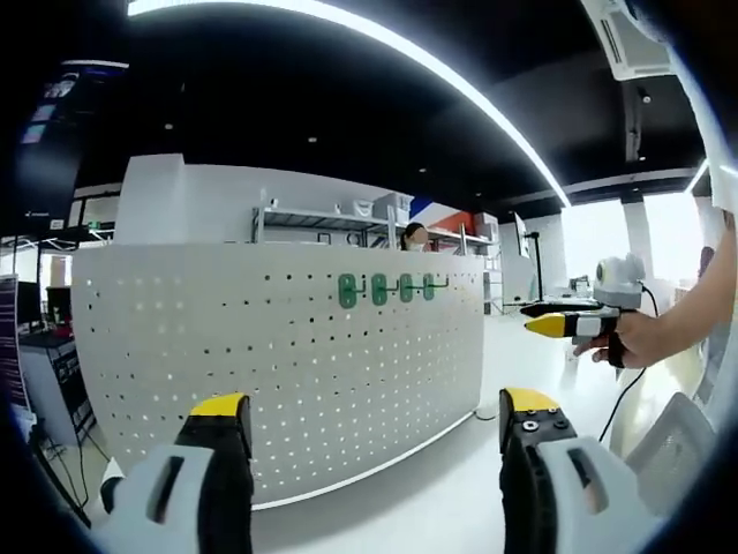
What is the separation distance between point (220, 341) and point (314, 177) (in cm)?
307.1

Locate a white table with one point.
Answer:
(426,498)

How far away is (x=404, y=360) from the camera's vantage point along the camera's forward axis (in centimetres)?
36.9

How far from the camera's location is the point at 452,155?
2.890 m

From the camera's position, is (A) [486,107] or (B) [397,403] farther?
(A) [486,107]

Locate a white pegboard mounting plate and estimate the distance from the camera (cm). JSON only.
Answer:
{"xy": [287, 368], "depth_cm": 26.4}

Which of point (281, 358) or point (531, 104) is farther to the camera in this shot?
point (531, 104)

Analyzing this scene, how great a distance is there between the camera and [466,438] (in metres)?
0.403

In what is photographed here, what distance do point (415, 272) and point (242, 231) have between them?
2533mm

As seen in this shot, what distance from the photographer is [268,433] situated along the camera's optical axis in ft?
0.789

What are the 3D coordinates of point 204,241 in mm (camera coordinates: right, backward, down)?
(-1773, -2109, -425)

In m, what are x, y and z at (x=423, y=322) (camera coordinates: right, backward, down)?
(0.084, -0.396, 0.067)

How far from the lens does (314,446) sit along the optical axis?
274 mm

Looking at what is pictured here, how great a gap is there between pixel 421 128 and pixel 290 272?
2789 mm

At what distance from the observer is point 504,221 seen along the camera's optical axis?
4.976 meters

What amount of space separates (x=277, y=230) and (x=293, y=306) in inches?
102.60

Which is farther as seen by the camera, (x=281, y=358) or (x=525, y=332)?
(x=525, y=332)

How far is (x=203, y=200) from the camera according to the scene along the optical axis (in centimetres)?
209.6

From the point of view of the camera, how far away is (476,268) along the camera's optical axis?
0.501 metres
